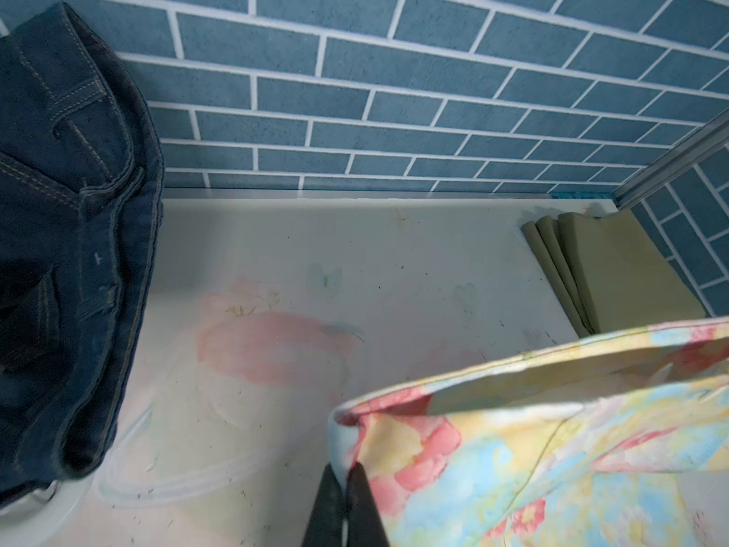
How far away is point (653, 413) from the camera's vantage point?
0.523ft

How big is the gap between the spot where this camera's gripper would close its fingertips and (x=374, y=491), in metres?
0.025

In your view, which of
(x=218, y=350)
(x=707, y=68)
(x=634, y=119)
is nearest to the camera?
(x=218, y=350)

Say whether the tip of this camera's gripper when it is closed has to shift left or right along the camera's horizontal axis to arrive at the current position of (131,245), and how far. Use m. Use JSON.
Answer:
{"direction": "left", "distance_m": 0.149}

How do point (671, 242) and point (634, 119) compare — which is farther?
point (671, 242)

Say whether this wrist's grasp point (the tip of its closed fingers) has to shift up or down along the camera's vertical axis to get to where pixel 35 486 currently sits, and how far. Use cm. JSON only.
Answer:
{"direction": "down", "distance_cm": 5.0}

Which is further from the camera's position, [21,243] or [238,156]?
[238,156]

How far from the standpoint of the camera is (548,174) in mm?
579

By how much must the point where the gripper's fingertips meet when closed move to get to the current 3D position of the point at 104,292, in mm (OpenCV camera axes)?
(-158, -46, 92)

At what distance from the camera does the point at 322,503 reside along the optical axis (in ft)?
0.233

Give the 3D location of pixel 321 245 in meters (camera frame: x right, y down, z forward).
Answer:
(-0.056, -0.032, 0.393)

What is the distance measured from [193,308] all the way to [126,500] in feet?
0.538

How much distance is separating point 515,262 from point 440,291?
0.504ft

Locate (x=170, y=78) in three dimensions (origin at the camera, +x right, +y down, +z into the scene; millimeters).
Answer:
(-179, -167, 282)

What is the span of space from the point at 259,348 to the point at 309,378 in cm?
6.2

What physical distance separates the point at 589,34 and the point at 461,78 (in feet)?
0.443

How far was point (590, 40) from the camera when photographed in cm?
36.8

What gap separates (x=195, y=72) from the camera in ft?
0.932

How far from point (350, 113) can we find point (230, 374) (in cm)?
30.0

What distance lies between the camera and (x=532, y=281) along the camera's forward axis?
1.592ft

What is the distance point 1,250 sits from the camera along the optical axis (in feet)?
0.797

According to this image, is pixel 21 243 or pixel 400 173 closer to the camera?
pixel 21 243

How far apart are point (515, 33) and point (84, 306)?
43.8 centimetres

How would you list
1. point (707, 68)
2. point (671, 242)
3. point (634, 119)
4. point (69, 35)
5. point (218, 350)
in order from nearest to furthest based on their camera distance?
point (69, 35)
point (218, 350)
point (707, 68)
point (634, 119)
point (671, 242)

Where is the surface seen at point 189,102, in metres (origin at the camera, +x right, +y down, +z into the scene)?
(-0.175, -0.158, 0.304)

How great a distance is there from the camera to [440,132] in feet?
1.401

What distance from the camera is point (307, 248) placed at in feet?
1.262
